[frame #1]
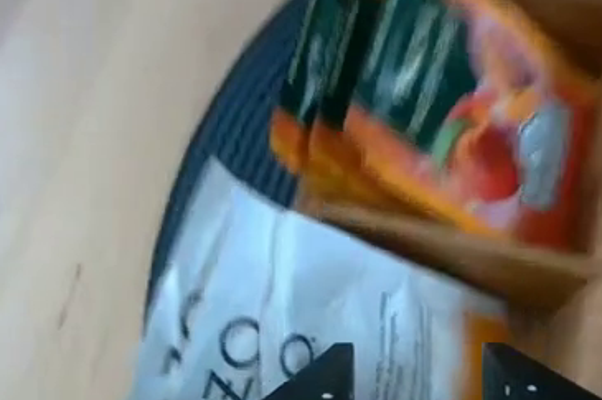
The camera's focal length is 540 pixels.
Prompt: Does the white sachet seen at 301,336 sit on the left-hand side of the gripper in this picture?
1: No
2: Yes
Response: 2

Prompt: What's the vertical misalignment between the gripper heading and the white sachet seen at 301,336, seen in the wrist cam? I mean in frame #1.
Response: 0.8 cm up

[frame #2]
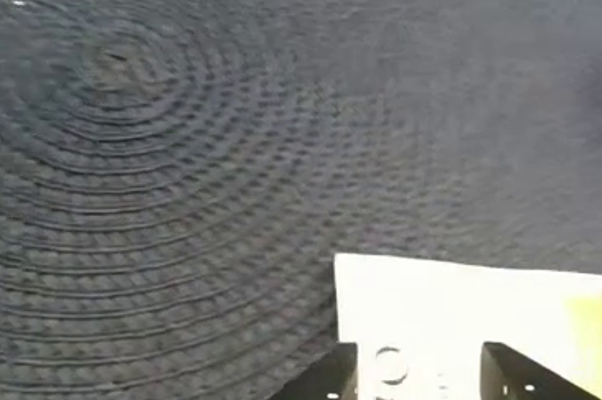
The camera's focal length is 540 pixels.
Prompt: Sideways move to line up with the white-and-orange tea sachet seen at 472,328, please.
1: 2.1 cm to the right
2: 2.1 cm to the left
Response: 1

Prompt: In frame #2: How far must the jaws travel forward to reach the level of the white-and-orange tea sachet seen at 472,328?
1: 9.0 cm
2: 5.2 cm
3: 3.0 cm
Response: 3

